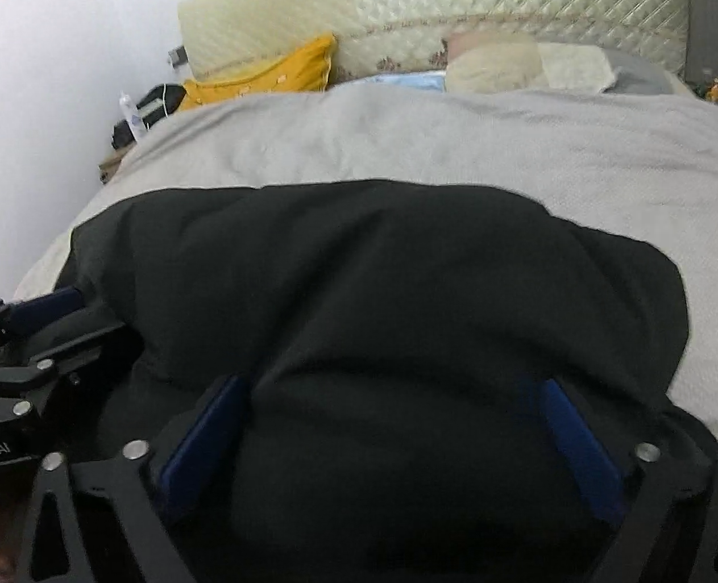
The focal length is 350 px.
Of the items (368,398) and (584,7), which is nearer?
(368,398)

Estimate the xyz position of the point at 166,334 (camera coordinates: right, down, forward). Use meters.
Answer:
(-0.074, 0.017, 0.119)

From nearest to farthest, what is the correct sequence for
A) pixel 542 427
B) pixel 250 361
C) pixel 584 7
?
pixel 542 427 → pixel 250 361 → pixel 584 7

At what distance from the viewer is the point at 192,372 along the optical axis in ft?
0.39

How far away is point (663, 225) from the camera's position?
256 millimetres

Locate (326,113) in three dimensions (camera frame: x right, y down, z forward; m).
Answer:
(-0.068, -0.340, 0.611)

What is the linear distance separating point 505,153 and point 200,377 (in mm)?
440

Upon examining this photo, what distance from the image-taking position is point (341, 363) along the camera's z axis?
0.347 feet

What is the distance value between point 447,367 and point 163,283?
109 millimetres

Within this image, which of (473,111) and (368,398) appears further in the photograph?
(473,111)

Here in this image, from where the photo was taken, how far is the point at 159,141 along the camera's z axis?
83.1 cm

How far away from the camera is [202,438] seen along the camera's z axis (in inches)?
3.31

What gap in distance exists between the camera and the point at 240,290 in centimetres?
11.8

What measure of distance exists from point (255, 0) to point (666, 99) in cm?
118.4

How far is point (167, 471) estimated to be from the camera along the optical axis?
6.7cm

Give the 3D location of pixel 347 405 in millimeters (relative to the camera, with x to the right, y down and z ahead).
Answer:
(-4, 34, 101)

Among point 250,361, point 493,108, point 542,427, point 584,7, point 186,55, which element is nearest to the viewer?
point 542,427

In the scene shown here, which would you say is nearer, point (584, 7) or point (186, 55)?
point (584, 7)

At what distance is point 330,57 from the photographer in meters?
0.87

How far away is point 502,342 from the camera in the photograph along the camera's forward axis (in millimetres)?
103

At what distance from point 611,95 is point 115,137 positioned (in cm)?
172.9

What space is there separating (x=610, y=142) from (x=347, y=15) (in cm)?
85.4

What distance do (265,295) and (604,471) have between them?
0.11 meters
